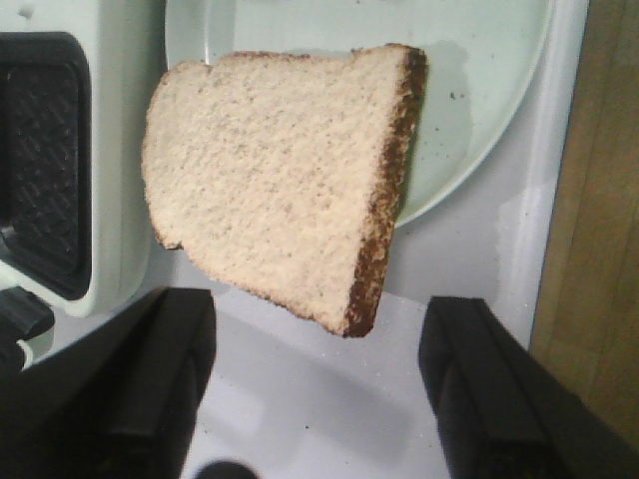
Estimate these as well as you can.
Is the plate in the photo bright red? No, the plate is a pale, whitish colour.
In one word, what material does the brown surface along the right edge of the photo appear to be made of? Wood
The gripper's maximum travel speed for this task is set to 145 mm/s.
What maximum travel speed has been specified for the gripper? The maximum travel speed specified for the gripper is 145 mm/s.
camera to the spot at pixel [166, 332] distance pls
[mm] Roughly is fine. 99 mm
How much more depth does the spot at pixel [220, 92] have than the plate near [479, 100]? [mm] Roughly is fine. 37 mm
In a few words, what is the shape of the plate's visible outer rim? Rounded, curved
